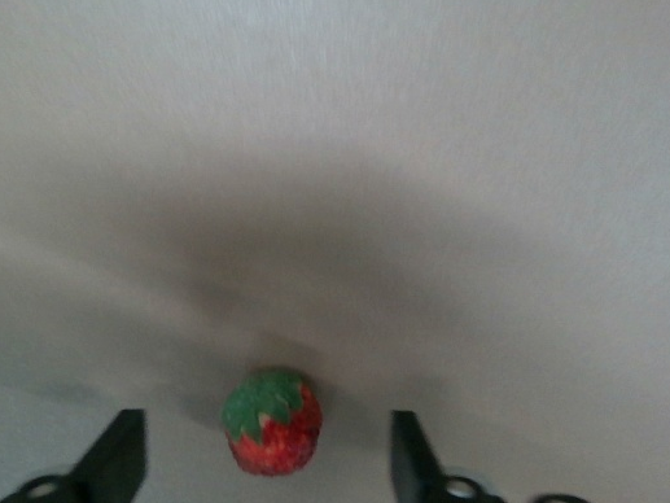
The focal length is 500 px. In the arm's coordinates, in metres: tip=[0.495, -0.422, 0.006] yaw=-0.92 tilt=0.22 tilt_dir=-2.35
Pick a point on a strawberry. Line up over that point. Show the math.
Strawberry: at (271, 415)
Where the gripper would land: (267, 428)
Offset right in the picture ≈ 0.002 m
Offset up in the picture ≈ 0.014 m
Picture right, in the arm's axes = (cos(yaw), sin(yaw)) = (cos(-0.92), sin(-0.92)) = (0.606, -0.796)
Picture up, in the arm's axes = (-sin(yaw), cos(yaw)) = (0.796, 0.606)
Move = offset right × picture right + offset up × picture up = 0.002 × (0.606, -0.796) + 0.014 × (0.796, 0.606) = (0.012, 0.007) m
Target = tip + move = (0.495, -0.422) + (0.012, 0.007) = (0.507, -0.415) m
Length of the move = √(0.012² + 0.007²) = 0.014 m
Lined up to begin with (within 0.02 m)? 0.014 < 0.02, so yes
